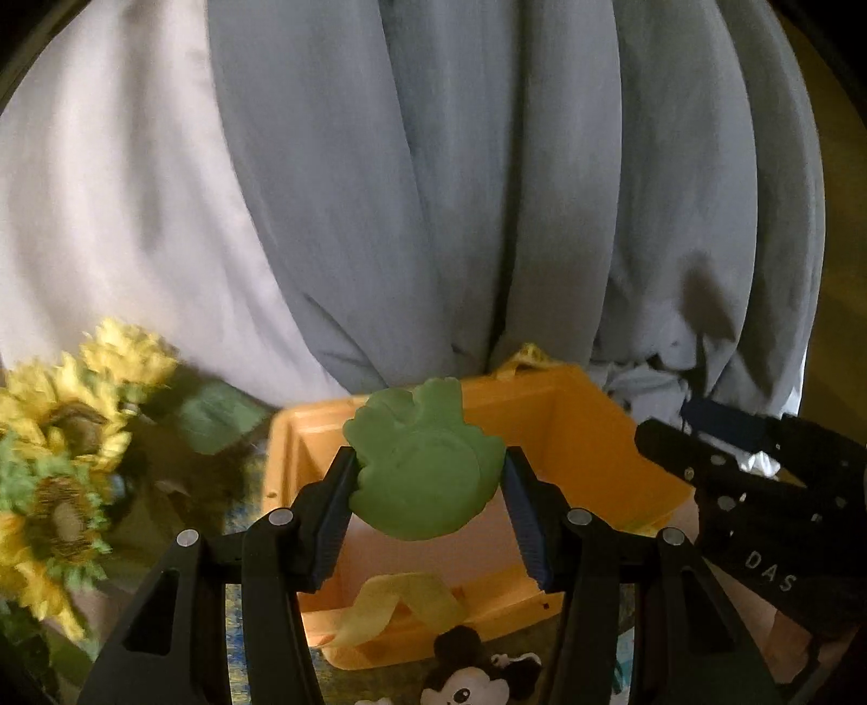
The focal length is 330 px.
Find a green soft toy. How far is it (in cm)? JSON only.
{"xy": [432, 468], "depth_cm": 10.0}
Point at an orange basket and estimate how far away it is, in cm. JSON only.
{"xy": [573, 434], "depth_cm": 30.6}
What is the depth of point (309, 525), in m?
0.07
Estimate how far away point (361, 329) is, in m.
0.27
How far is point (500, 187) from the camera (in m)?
0.24
